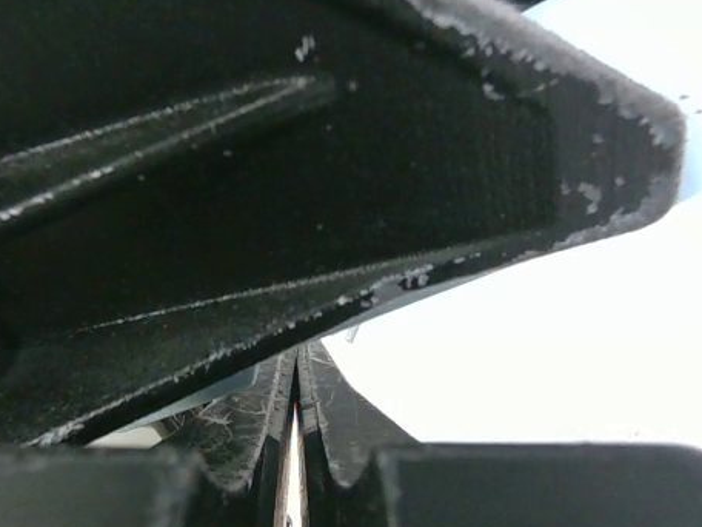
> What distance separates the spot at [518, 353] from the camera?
Estimated at 23.8 centimeters.
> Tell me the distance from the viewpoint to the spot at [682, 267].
That's 22.1 centimeters.
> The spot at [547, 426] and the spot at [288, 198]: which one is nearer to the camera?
It's the spot at [288, 198].
